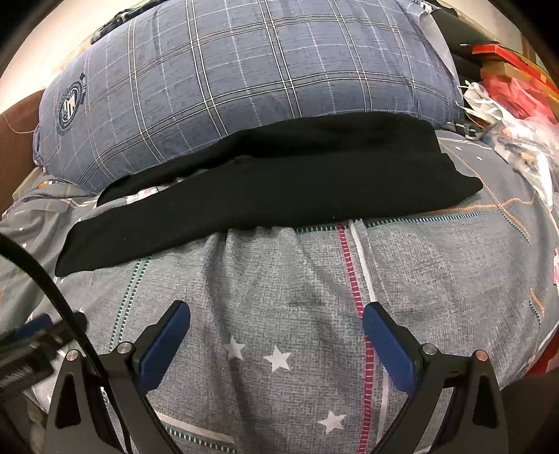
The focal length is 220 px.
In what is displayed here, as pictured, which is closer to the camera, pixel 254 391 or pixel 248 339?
pixel 254 391

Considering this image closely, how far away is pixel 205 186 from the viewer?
219 millimetres

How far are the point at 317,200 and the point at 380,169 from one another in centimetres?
7.7

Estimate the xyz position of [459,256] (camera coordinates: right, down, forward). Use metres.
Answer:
(0.154, 0.014, 0.133)

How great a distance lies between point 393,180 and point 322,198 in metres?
0.075

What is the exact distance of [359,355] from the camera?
0.108 metres

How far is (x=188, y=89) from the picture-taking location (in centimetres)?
32.7

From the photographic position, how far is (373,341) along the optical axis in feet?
0.311

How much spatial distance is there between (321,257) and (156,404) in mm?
164

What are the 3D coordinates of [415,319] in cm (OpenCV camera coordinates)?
(9.1, 5.2, 11.3)

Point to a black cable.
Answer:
(52, 290)

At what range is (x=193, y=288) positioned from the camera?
0.496 feet

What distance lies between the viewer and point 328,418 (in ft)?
0.288

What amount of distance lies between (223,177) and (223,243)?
0.268 ft

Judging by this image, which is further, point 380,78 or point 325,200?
point 380,78

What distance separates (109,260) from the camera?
7.37 inches

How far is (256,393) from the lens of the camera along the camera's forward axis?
0.340ft

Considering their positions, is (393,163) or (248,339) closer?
(248,339)
